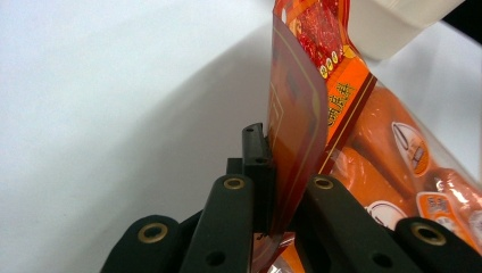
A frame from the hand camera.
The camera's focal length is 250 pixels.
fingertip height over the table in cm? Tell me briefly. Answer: The drop is 4.6 cm.
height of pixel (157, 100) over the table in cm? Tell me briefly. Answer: It's 0.0 cm up.
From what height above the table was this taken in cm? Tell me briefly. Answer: The camera is at 14.1 cm.
